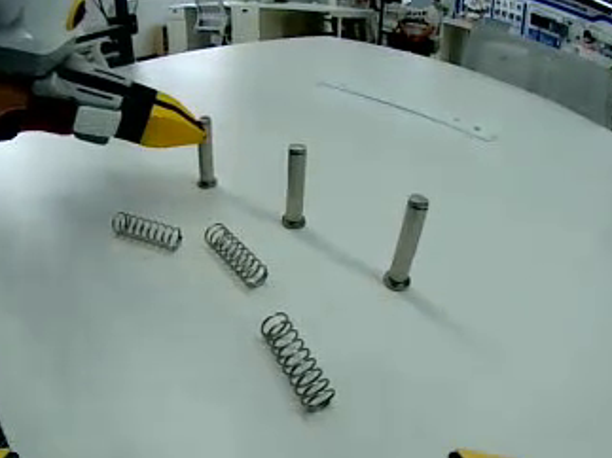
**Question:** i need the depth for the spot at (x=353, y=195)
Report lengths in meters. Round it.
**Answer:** Roughly 0.32 meters from the viewpoint.

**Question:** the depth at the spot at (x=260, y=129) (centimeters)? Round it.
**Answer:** 44 centimeters.

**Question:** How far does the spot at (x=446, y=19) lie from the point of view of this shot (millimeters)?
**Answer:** Its depth is about 4068 millimeters.

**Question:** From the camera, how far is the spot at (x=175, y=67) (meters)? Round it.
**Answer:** The spot at (x=175, y=67) sits about 0.74 meters away.

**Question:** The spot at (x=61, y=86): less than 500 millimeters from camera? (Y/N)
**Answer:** Y

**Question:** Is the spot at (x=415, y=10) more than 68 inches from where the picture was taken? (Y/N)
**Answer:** Y

